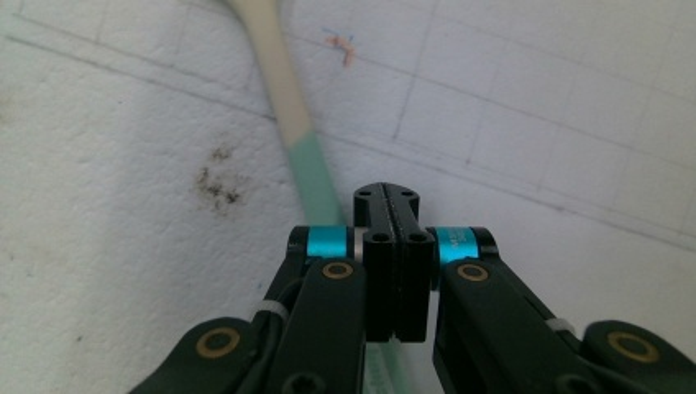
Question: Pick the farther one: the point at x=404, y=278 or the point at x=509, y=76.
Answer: point at x=509, y=76

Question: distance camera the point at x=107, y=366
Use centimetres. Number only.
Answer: 11.2

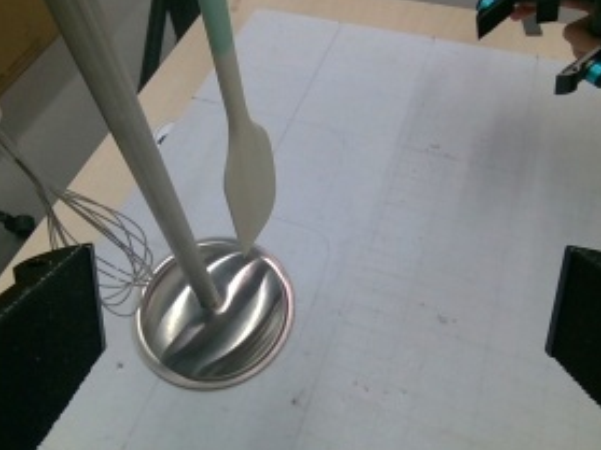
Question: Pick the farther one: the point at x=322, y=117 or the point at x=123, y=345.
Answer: point at x=322, y=117

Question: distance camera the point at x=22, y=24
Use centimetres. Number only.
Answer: 154.6

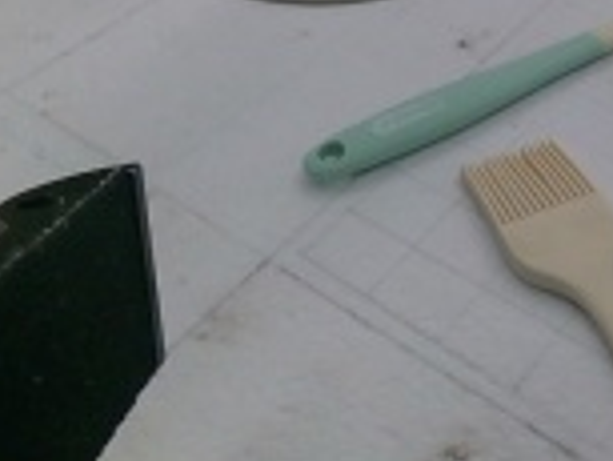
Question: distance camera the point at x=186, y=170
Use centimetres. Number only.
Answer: 27.3

